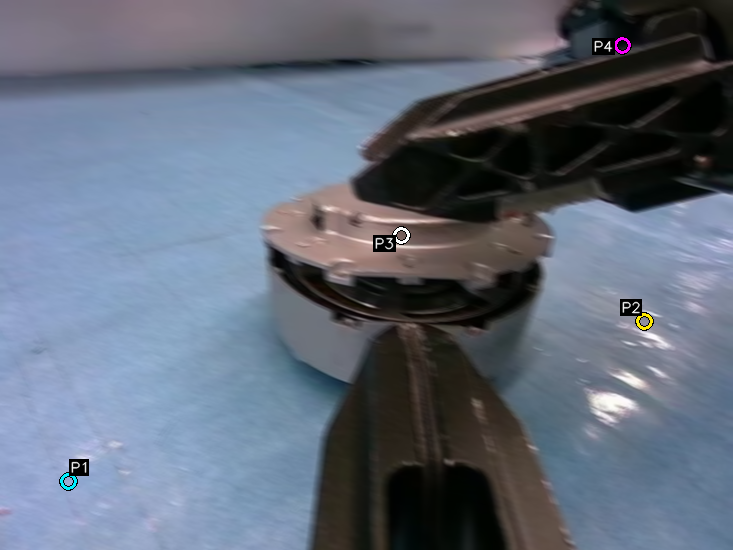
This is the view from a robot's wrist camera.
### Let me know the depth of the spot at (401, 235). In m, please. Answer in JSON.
{"value_m": 0.116}

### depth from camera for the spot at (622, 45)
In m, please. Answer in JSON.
{"value_m": 0.103}

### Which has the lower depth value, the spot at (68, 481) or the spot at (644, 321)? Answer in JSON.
{"value": "spot at (68, 481)"}

